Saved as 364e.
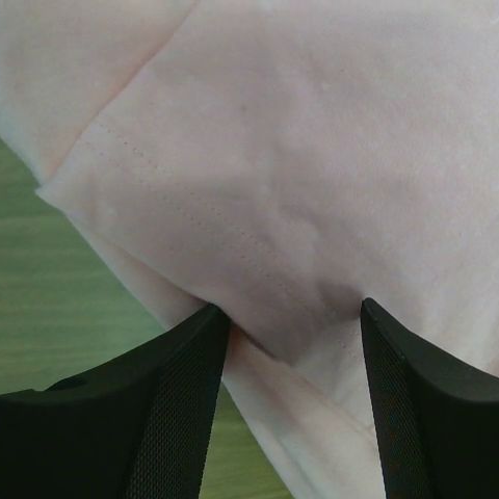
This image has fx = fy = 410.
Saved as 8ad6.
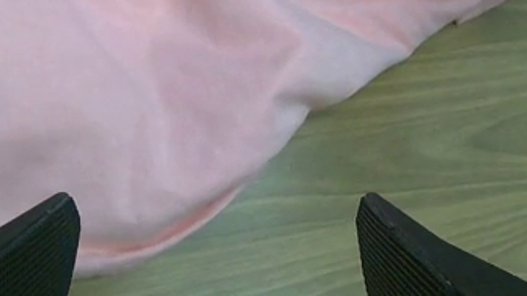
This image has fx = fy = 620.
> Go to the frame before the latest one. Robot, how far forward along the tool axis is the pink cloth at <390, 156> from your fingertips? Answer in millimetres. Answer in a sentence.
Counting only the direction the gripper points, the pink cloth at <390, 156> is ahead of the jaw tips by 32 mm.
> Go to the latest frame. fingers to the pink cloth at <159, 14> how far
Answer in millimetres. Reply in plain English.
Straight-line range from the fingertips to the pink cloth at <159, 14>: 130 mm.
